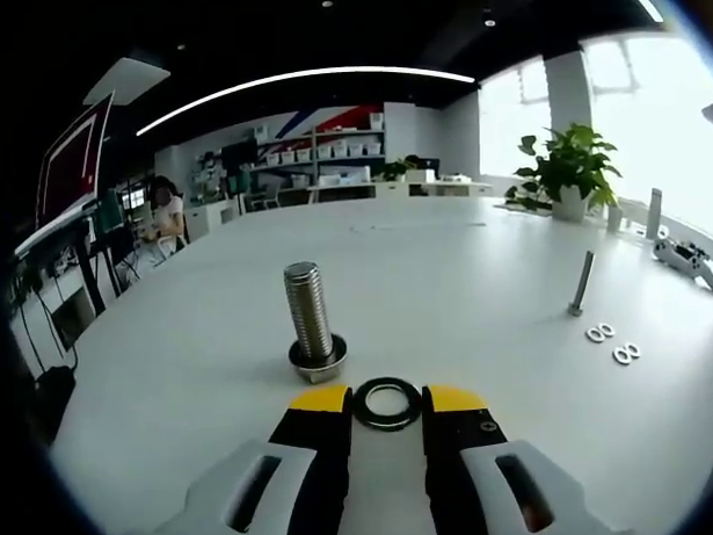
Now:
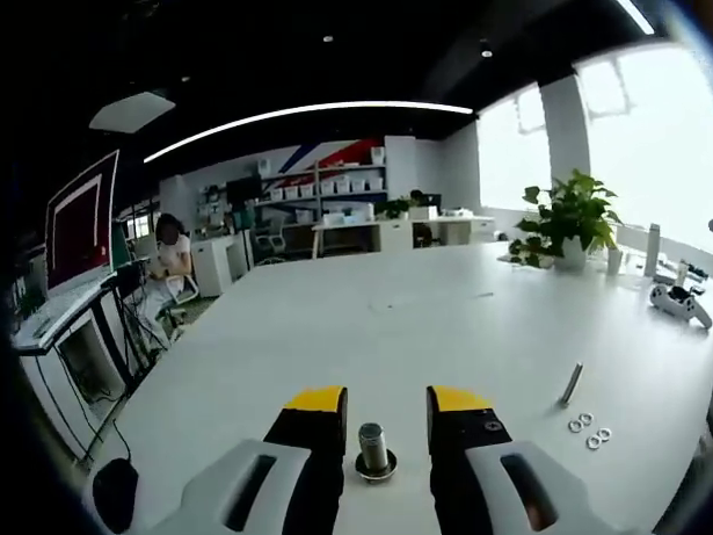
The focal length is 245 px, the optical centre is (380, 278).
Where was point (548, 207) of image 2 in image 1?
[546, 158]
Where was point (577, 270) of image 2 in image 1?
[576, 222]
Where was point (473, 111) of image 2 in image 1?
[475, 81]
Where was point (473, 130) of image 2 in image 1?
[474, 99]
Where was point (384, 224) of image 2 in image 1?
[380, 185]
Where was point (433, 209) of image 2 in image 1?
[430, 172]
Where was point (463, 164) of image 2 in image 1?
[463, 132]
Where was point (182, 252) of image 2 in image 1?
[175, 213]
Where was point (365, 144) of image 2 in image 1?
[364, 110]
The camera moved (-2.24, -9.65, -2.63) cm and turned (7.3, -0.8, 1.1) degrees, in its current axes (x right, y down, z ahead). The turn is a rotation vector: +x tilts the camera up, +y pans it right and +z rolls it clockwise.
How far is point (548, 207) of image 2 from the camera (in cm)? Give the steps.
Match in image 1: (546, 158)
Lens distortion: too large to triangulate
Estimated depth ≈ 68.0 cm
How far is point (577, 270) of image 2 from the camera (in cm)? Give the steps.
Match in image 1: (576, 222)
Lens distortion: too large to triangulate
Estimated depth ≈ 66.0 cm
